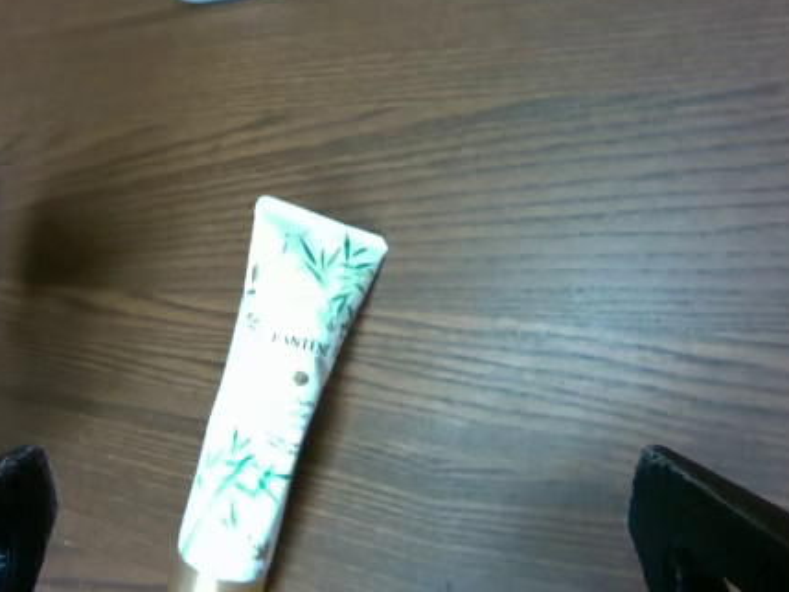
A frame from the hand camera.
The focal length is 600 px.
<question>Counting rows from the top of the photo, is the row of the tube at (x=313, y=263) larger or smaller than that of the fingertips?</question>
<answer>Smaller.</answer>
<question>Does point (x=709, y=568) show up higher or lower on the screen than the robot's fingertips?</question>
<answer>Lower.</answer>
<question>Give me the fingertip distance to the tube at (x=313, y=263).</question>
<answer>212 millimeters.</answer>
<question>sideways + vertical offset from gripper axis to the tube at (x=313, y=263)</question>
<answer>Left: 14 millimeters / down: 57 millimeters.</answer>
